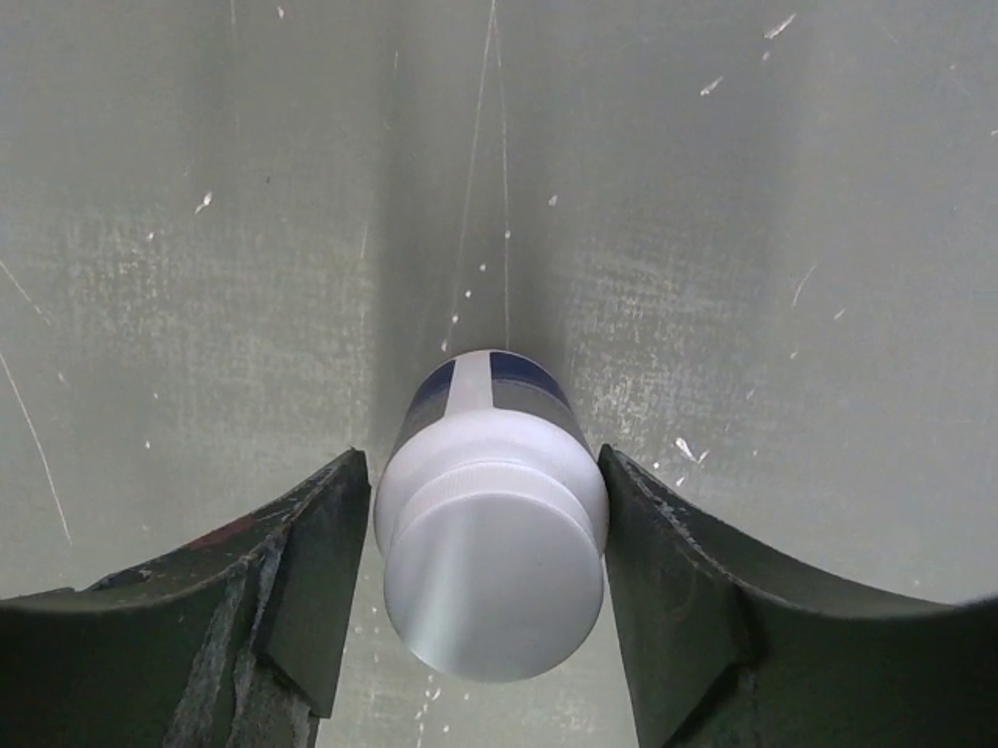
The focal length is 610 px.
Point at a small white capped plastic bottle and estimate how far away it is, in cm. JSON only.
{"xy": [491, 538], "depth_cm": 10.4}
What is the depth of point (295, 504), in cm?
10.4
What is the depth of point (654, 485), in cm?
11.9
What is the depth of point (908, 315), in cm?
18.5
